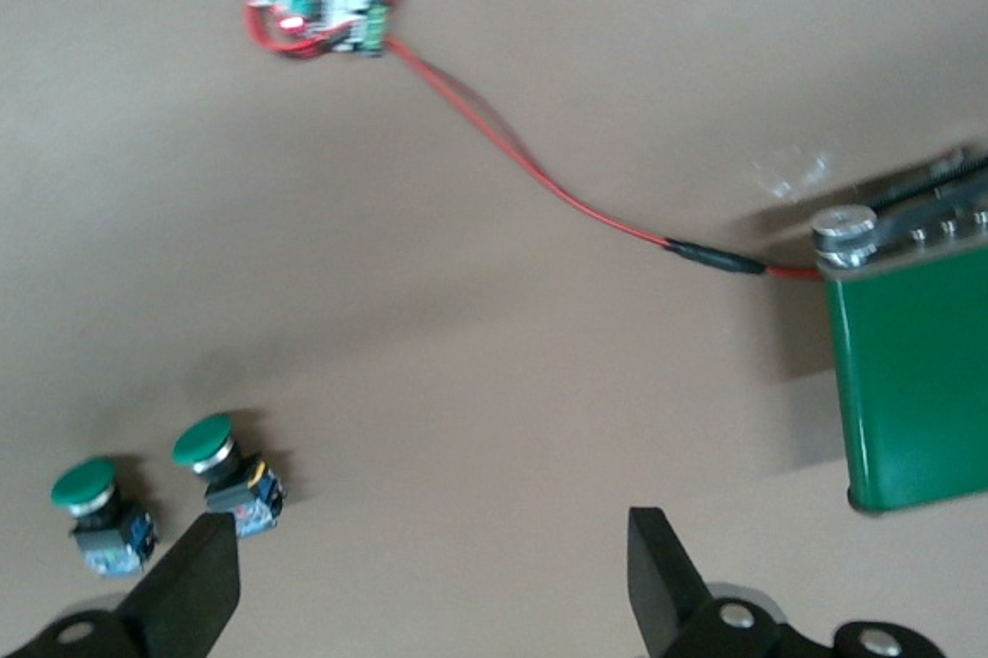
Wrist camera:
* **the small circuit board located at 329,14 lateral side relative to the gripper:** Left
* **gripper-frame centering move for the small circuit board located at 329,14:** Left 6 cm and up 18 cm
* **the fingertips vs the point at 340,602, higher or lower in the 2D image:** Higher
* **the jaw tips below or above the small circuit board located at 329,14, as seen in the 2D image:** Below
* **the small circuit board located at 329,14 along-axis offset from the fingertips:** 18 cm
